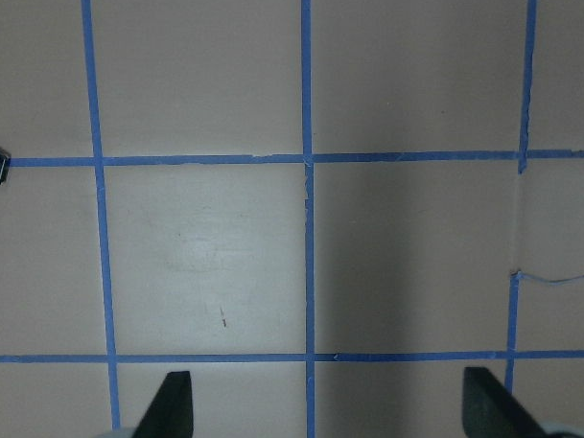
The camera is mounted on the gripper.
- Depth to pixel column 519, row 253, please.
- 52.0cm.
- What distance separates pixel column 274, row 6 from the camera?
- 48.4cm.
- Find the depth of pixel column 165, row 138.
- 50.5cm.
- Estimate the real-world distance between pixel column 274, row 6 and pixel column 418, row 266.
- 33.6cm.
